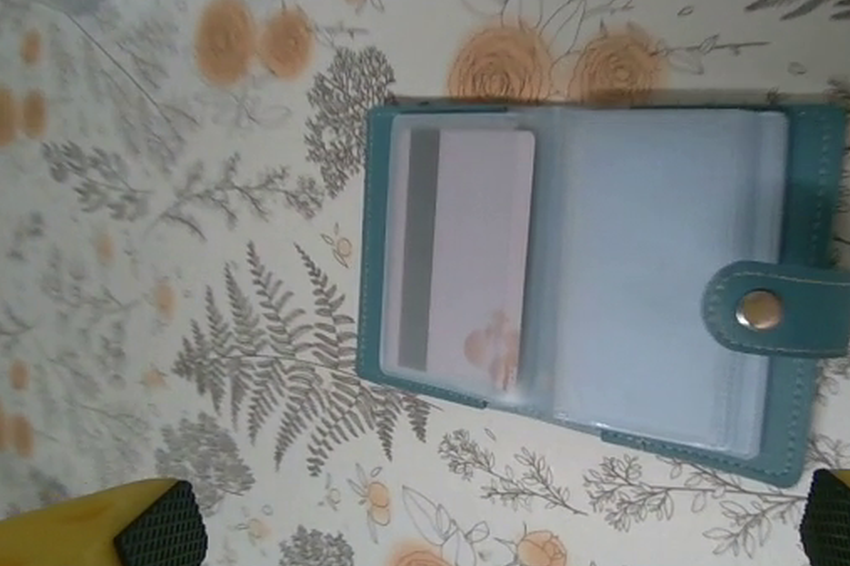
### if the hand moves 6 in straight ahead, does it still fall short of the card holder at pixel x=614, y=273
no

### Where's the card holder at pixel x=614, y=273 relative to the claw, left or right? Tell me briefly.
My answer: right.

